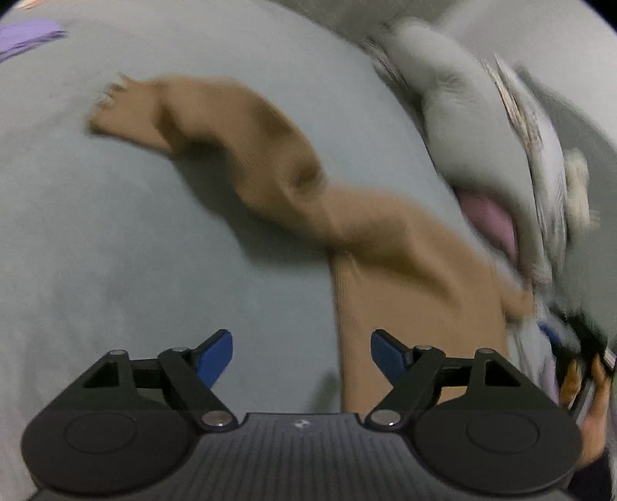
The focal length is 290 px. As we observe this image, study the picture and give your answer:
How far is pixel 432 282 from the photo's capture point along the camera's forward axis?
284 millimetres

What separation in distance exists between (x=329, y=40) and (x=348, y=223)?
91.6 cm

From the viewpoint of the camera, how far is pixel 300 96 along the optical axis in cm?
35.7

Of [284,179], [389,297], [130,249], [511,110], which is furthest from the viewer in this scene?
[511,110]

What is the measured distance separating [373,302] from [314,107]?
0.28 m

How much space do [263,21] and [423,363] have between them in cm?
78.9

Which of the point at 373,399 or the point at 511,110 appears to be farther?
the point at 511,110

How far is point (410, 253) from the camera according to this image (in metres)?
0.26

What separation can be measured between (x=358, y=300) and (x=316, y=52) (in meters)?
0.64

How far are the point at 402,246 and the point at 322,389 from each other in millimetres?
145

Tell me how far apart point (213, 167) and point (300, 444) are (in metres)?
0.20

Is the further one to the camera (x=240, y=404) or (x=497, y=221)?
(x=497, y=221)

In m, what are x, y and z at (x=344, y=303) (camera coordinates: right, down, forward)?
(0.032, 0.028, 0.208)

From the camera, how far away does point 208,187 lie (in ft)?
0.63

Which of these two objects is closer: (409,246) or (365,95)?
(409,246)

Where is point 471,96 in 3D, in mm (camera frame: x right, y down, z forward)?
(402, -401, 501)

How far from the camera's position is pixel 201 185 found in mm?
191

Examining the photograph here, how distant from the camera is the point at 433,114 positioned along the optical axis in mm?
595

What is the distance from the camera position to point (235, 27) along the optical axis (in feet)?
1.31

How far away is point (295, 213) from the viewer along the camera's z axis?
180mm

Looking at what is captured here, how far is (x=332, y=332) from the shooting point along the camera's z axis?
19.4 cm

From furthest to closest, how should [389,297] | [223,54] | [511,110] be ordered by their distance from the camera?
1. [511,110]
2. [223,54]
3. [389,297]

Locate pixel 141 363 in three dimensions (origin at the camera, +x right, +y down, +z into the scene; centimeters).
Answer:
(-5.8, 3.5, 8.7)
